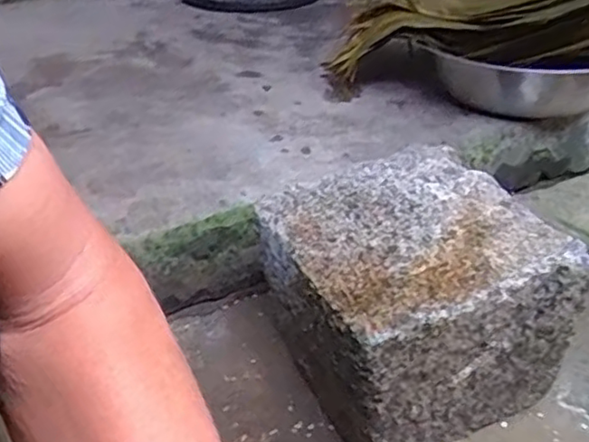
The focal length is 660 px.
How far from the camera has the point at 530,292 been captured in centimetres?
66.3

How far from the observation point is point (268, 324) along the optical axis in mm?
979

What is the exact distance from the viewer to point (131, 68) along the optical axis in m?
1.389

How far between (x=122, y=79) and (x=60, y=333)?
3.773 ft

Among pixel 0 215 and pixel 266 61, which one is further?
pixel 266 61

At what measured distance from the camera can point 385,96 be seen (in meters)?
1.198

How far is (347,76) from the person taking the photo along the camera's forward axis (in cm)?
120.9

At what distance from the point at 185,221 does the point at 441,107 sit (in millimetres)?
514

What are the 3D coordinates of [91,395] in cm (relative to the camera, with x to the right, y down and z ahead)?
(-8.4, 7.3, 27.6)

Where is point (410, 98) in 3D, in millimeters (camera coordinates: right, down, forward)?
(215, -228, 1209)

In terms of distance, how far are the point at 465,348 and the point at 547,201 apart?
0.646 meters

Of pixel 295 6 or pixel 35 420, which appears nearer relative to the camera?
pixel 35 420

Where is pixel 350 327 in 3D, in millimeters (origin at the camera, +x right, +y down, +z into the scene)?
(53, 101, 618)

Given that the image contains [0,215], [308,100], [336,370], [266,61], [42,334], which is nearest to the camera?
[0,215]

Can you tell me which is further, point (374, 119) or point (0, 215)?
point (374, 119)

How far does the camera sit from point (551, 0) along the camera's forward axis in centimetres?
145.9

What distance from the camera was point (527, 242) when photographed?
2.244 ft

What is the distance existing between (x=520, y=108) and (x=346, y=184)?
0.470m

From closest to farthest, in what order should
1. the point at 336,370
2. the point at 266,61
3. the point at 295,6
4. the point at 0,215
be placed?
the point at 0,215 → the point at 336,370 → the point at 266,61 → the point at 295,6

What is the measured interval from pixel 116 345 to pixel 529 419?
25.70 inches

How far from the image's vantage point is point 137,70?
137.8 centimetres

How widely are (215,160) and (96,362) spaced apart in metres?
0.772

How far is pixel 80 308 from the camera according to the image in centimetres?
28.8
